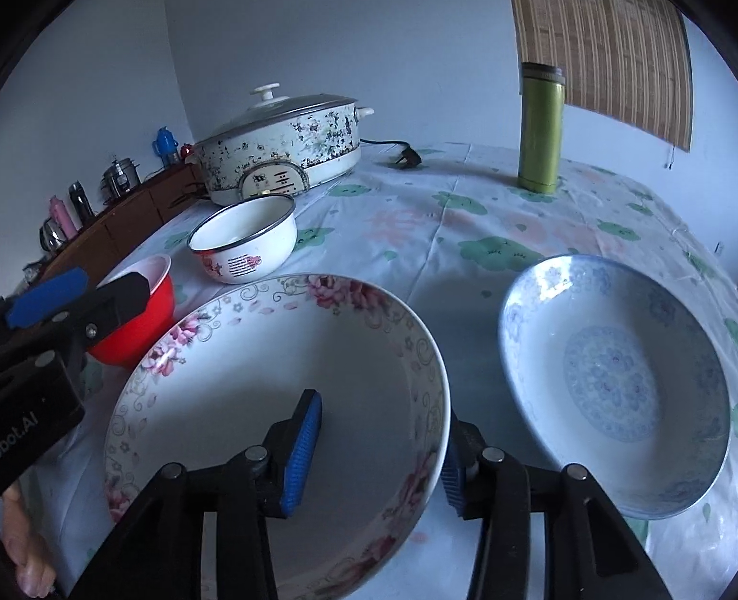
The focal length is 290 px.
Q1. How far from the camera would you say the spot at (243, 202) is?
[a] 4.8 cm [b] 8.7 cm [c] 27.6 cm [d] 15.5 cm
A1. [c]

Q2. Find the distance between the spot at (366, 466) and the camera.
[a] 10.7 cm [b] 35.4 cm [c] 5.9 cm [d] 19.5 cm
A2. [a]

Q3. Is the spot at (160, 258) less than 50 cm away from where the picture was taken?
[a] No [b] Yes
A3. [b]

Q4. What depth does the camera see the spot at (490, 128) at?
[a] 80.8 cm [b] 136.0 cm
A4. [b]

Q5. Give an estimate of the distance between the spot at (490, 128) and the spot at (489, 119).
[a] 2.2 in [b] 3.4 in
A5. [a]

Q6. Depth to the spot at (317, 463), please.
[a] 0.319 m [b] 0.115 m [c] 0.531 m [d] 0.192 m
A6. [b]

